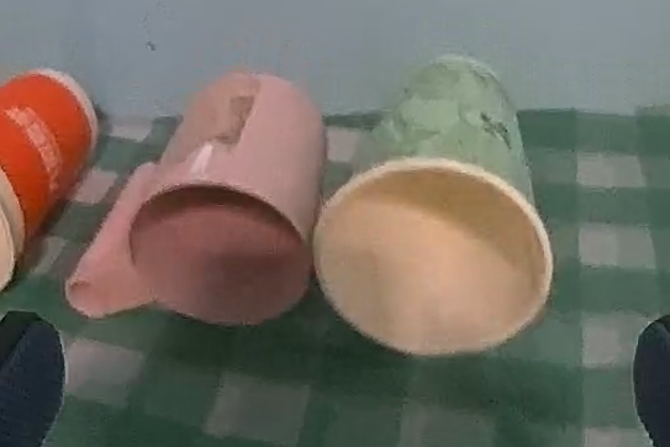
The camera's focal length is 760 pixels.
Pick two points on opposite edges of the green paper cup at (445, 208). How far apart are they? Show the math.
Actual size ≈ 7.9 cm
Edges: (315, 242), (531, 186)
Apparent size = sqrt((531 - 315)^2 + (242 - 186)^2) = 223 px
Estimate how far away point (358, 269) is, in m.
0.293
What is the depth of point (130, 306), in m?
0.306
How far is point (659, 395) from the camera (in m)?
0.102
